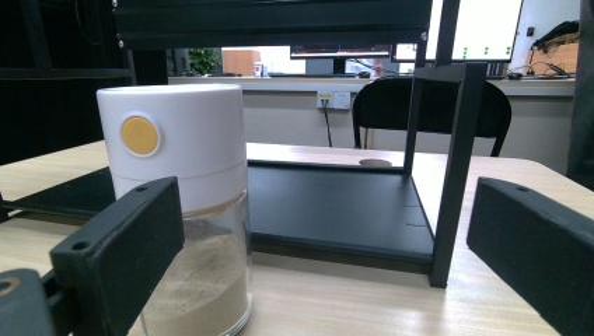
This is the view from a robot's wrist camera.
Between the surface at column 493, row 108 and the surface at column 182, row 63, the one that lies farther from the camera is the surface at column 182, row 63.
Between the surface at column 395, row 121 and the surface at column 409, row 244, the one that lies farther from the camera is the surface at column 395, row 121.
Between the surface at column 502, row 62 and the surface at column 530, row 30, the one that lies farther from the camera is the surface at column 530, row 30.
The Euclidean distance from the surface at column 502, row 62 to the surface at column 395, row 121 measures 105.6 centimetres.
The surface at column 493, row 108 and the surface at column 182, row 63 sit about 199.4 centimetres from each other.
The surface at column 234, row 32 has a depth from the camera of 34.9 centimetres.
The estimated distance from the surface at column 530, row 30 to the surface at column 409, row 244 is 447.5 centimetres.
